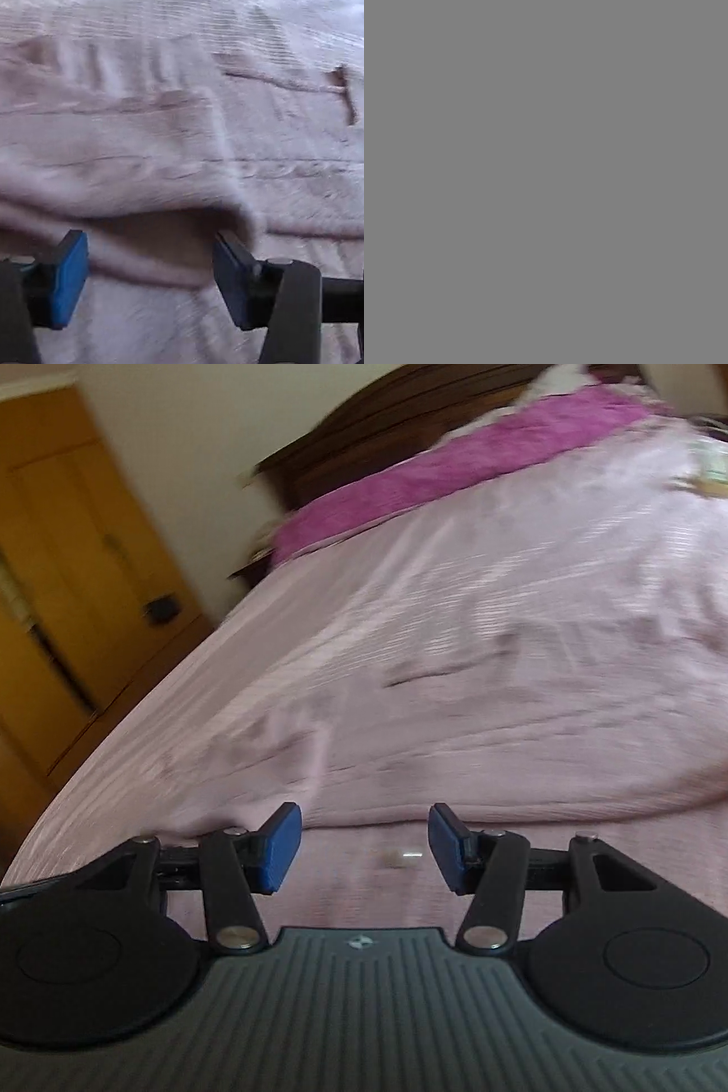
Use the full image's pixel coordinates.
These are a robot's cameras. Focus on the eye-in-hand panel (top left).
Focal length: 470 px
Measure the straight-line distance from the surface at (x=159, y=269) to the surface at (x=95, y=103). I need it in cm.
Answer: About 12.7 centimetres
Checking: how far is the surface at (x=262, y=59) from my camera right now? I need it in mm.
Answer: About 417 millimetres
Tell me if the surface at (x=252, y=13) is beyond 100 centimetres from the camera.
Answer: No
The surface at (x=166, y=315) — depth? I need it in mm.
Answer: About 202 millimetres
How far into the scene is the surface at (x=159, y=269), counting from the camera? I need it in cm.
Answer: About 21.2 centimetres
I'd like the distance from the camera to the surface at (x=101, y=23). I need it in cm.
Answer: About 39.9 centimetres
